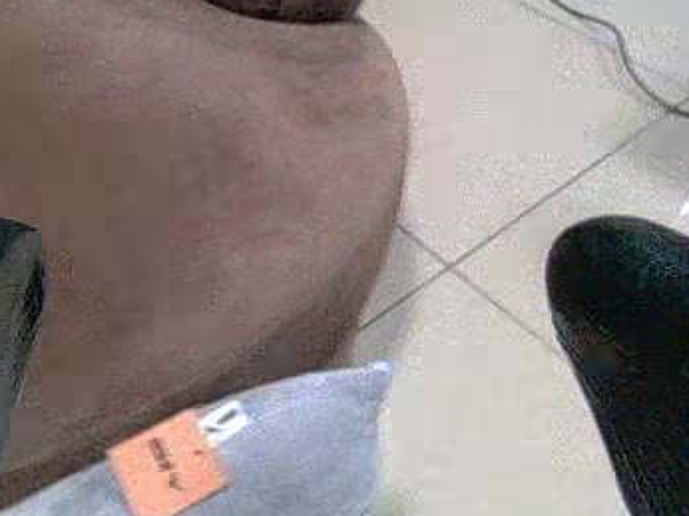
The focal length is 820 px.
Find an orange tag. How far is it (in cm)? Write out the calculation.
Location: (160, 469)
Edges: (125, 491), (216, 446)
Span in the image = sqrt((216 - 125)^2 + (491 - 446)^2) = 102 px
Actual span: about 5.3 cm
Distance from the camera = focal length * actual span / span in the image = 820 * 5.3 / 102 = 42.6 cm
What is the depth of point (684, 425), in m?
0.076
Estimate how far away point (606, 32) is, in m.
1.420
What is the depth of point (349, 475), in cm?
45.3
